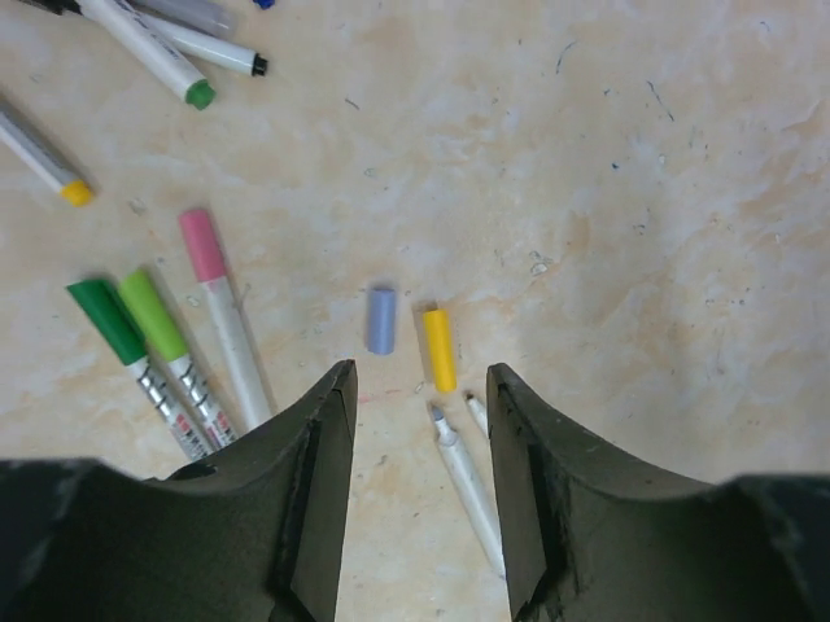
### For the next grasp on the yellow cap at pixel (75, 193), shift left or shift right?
Left

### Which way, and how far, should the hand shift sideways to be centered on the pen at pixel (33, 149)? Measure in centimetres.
16.0 cm left

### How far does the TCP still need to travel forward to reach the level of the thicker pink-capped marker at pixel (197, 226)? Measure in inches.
Around 3.5 in

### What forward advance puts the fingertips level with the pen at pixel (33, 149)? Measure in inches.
Around 3.9 in

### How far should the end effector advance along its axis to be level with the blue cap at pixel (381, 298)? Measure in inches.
Around 3.0 in

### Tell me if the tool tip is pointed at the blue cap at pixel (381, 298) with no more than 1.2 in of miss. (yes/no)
No

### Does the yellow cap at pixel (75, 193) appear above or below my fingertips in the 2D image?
Above

